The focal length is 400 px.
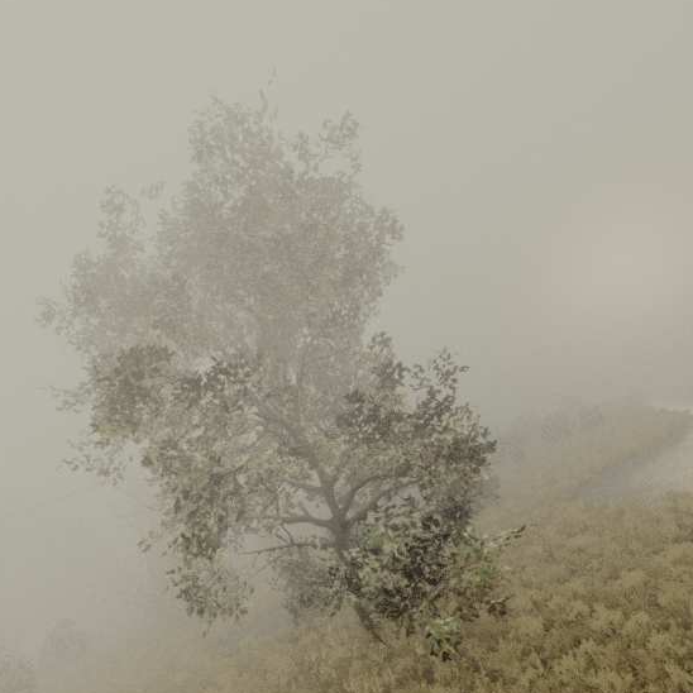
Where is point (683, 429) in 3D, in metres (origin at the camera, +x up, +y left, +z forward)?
(-4.68, -18.89, 22.96)

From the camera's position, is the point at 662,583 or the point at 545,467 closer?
the point at 662,583

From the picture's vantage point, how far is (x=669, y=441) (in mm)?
21526

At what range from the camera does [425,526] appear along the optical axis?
818 cm

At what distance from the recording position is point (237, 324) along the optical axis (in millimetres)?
15697

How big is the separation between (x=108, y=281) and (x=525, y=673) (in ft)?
46.4

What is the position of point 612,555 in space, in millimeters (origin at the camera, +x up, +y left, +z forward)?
(-5367, -6794, 10271)

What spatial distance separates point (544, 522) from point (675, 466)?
693cm

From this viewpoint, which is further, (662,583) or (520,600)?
(520,600)

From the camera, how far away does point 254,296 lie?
38.6 feet

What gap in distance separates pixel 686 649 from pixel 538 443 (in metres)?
32.1

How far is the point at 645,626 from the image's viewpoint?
7.42 metres

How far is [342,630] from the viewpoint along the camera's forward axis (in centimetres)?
1212

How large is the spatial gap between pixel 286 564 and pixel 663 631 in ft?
39.2

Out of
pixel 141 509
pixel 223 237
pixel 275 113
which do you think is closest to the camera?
pixel 275 113

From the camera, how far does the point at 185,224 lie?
1165cm

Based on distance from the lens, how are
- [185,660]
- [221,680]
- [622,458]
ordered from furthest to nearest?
1. [622,458]
2. [185,660]
3. [221,680]

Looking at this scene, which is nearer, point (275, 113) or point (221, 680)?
point (275, 113)

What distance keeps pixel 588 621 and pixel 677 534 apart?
4.61 metres

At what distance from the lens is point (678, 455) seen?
18.7m

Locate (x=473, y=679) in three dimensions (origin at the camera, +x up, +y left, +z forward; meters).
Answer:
(-6.83, -2.59, 8.04)

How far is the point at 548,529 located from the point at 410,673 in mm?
7910
